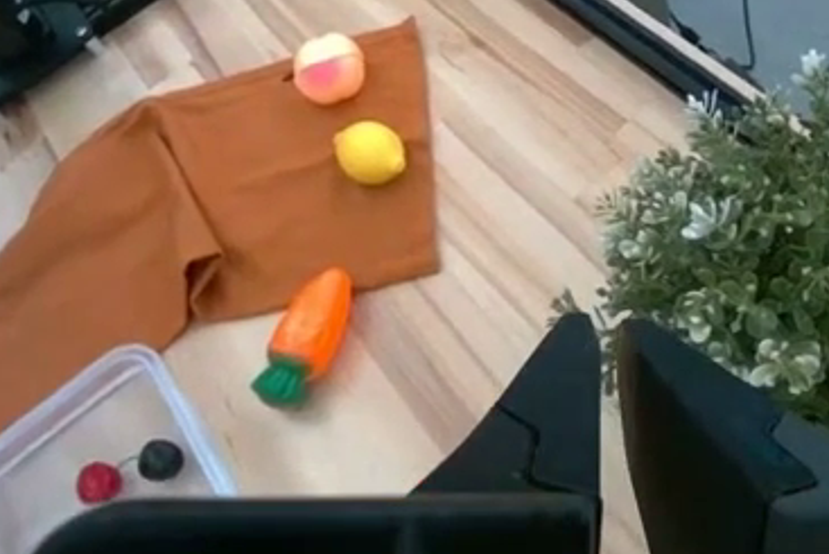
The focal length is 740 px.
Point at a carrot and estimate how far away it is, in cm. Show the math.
Location: (308, 333)
Edge pixels: (274, 404), (341, 271)
Size in the image = √((341 − 274)² + (404 − 271)²) = 149 px
True size ≈ 9.1 cm
Depth = focal length × true size / size in the image = 740 × 9.1 / 149 = 45.2 cm
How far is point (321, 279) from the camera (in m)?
0.473
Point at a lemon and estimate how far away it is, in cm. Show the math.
Location: (369, 141)
Edge pixels: (335, 152), (403, 152)
Size in the image = 403 − 335 = 68 px
True size ≈ 4.8 cm
Depth = focal length × true size / size in the image = 740 × 4.8 / 68 = 52.2 cm
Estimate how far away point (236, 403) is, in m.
0.472
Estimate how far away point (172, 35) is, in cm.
66.1
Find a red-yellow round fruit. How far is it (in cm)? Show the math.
Location: (328, 57)
Edge pixels: (294, 70), (364, 70)
Size in the image = 364 − 294 = 70 px
True size ≈ 5.1 cm
Depth = focal length × true size / size in the image = 740 × 5.1 / 70 = 53.9 cm
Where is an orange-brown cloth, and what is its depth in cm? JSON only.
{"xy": [202, 206], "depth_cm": 54.1}
